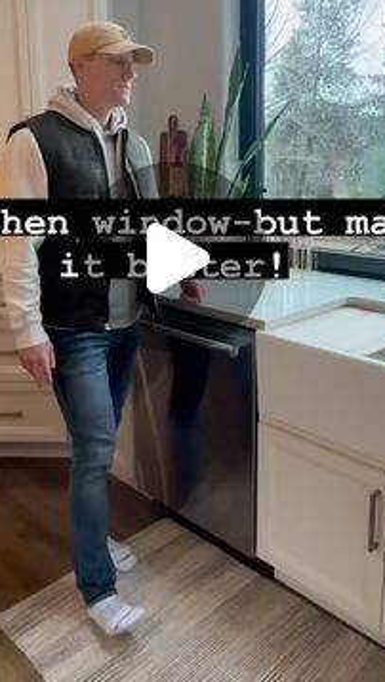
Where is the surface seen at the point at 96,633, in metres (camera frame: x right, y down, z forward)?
(-0.25, 0.74, 1.68)

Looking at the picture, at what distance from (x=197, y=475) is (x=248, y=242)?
739 millimetres

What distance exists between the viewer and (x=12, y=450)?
255 cm

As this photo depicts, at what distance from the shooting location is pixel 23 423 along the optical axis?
8.09 ft

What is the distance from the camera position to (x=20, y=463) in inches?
99.0

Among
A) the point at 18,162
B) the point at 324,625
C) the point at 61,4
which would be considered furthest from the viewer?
the point at 61,4

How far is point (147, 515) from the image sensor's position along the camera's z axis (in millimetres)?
2176

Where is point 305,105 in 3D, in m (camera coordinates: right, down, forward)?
(0.41, -0.85, 2.13)

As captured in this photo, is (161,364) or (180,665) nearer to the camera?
(180,665)

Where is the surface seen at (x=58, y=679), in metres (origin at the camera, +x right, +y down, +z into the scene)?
(-0.32, 0.78, 1.55)

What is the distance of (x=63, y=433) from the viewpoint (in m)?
2.48

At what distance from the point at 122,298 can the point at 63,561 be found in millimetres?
882

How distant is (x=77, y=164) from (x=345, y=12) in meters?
1.17

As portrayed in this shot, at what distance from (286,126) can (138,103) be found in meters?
0.69

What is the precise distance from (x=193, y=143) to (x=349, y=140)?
0.58m

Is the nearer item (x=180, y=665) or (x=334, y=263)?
(x=180, y=665)

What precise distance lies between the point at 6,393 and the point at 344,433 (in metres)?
1.44

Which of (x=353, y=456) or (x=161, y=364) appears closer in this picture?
(x=353, y=456)

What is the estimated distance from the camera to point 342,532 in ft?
5.12

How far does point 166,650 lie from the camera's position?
5.34 feet

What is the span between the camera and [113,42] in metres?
1.36

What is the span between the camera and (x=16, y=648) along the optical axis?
1.64 m

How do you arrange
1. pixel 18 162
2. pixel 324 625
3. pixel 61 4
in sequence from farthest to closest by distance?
pixel 61 4, pixel 324 625, pixel 18 162
